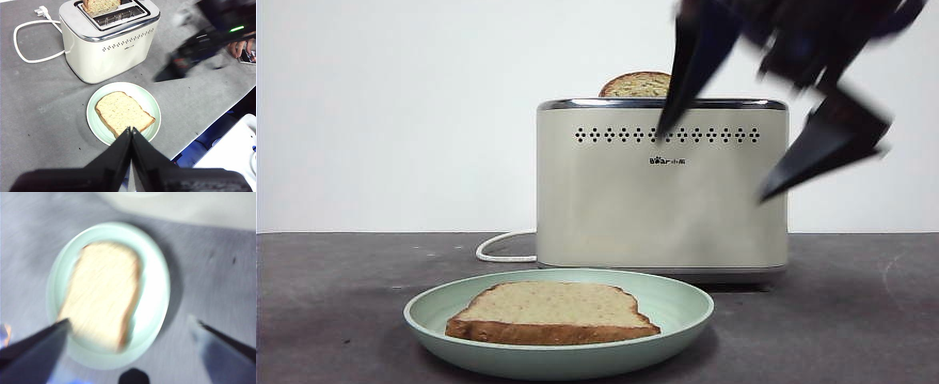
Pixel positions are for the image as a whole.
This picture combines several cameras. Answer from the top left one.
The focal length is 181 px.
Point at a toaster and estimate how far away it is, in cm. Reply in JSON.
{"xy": [102, 60], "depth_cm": 45.3}
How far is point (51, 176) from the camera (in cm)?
5.4
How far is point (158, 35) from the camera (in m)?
0.720
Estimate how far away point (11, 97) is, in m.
0.474
